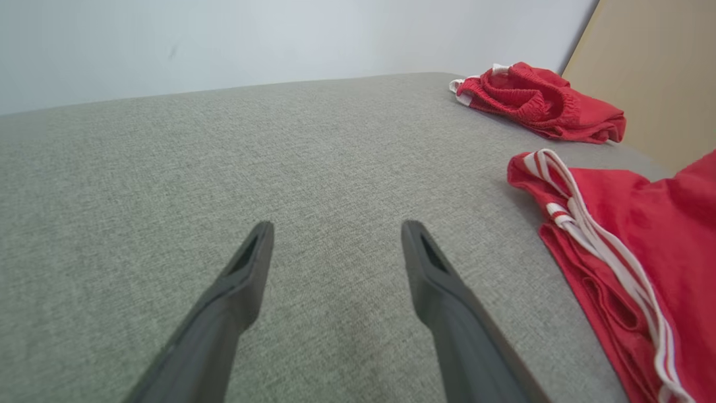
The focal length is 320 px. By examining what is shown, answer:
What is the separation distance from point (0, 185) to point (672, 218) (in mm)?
368

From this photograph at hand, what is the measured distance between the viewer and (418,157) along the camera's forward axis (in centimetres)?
24.7

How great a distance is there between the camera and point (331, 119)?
0.27 meters

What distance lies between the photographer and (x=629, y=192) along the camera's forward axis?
21.2cm

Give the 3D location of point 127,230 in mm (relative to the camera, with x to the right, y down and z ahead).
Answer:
(-100, 12, 127)

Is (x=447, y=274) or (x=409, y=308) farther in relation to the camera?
(x=409, y=308)

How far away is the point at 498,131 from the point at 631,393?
10.06 inches

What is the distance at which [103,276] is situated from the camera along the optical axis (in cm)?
10.8

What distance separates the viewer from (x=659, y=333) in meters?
0.14

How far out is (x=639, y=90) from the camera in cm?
89.4

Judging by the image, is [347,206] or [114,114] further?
[114,114]

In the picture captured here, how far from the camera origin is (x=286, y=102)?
0.948 feet

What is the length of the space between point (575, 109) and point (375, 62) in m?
0.40

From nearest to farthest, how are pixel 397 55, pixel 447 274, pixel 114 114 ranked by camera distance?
pixel 447 274 < pixel 114 114 < pixel 397 55

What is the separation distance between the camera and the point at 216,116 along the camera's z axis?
237 mm

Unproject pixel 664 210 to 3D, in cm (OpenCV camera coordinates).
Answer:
(19.3, 0.5, 20.3)

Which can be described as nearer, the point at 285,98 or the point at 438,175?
the point at 438,175

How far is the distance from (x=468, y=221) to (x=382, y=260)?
73mm

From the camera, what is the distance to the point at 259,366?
100mm

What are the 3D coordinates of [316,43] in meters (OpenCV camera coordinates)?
(-0.070, -0.262, 0.534)

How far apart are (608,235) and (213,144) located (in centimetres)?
23.6

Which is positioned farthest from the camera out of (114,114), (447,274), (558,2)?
(558,2)

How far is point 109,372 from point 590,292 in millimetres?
213
